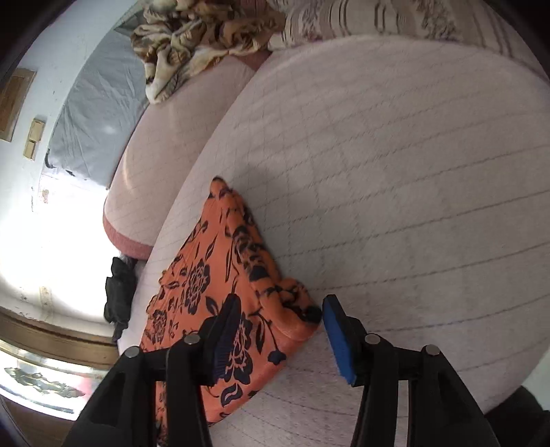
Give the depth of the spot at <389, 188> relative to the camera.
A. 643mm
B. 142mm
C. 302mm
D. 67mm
B.
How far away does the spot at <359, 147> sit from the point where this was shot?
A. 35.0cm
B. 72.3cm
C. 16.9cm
C.
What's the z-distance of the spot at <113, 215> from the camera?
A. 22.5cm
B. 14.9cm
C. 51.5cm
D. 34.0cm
C.
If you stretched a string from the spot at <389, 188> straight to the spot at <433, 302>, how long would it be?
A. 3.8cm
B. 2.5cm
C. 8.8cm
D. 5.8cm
C.
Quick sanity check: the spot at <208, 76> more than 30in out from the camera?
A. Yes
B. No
B.
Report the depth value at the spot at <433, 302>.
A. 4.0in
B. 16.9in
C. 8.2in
A.
